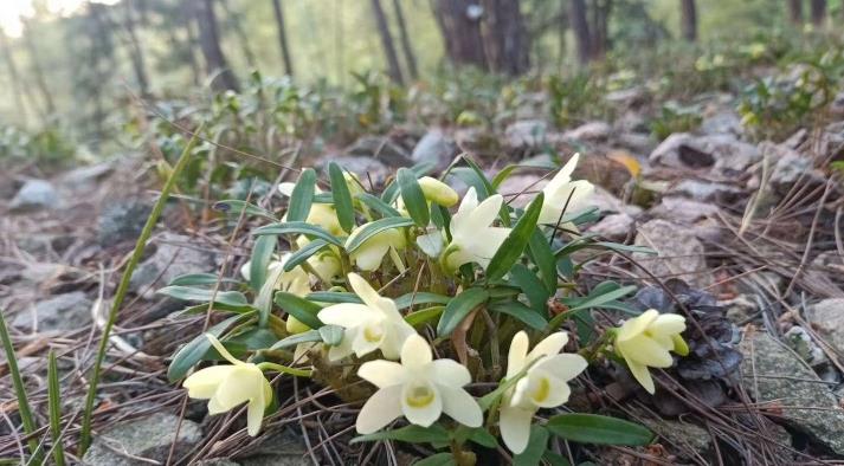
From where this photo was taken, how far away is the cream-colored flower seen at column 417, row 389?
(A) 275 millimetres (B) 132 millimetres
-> A
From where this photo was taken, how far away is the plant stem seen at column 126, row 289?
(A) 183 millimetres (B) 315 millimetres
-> B
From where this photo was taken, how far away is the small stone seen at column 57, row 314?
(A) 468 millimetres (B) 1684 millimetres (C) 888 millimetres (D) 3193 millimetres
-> A
